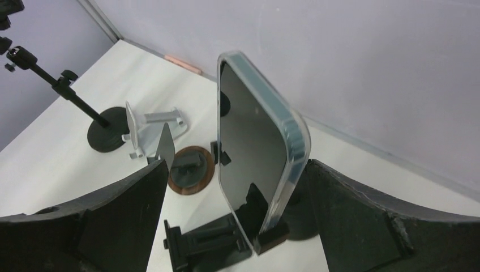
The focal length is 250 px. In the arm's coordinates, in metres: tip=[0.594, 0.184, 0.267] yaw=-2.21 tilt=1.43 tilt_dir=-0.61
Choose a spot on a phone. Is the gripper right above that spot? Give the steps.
Phone: at (264, 134)
Where the gripper would land: (239, 171)
Error right in the picture ≈ 0.022 m
Error up in the picture ≈ -0.002 m
Picture right, in the arm's axes = (cos(yaw), sin(yaw)) = (cos(-2.21), sin(-2.21)) = (-0.597, -0.803)
Picture up, in the arm's axes = (-sin(yaw), cos(yaw)) = (0.803, -0.597)
Move = error right × picture right + error up × picture up = 0.022 × (-0.597, -0.803) + (-0.002) × (0.803, -0.597) = (-0.015, -0.016) m
New position = tip + move = (0.594, 0.184) + (-0.015, -0.016) = (0.579, 0.168) m
Length of the move = √((-0.015)² + (-0.016)²) = 0.022 m
Lined up (within 0.02 m)? 0.022 ≥ 0.02, so no
